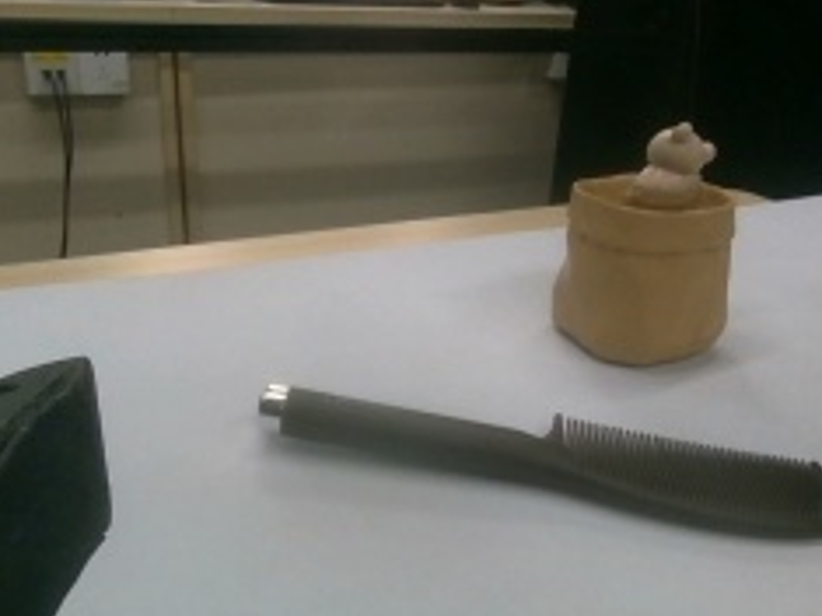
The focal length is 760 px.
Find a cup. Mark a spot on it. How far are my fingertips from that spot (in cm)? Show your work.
Where the fingertips would meet: pixel (453, 386), depth ≈ 11.4 cm
Cup: pixel (641, 267), depth ≈ 34.0 cm
Ahead = object depth − fingertip depth = 34.0 − 11.4 = 22.6 cm
Right of the fingertips ≈ 10.3 cm
Down from the fingertips ≈ -3.8 cm
Distance = √(ahead² + right² + down²) = √(22.6² + 10.3² + (-3.8)²) = 25.1 cm
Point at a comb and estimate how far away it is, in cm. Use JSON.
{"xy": [557, 456], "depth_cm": 27.7}
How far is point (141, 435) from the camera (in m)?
0.296
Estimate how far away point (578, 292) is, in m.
0.365
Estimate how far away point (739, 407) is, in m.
0.340
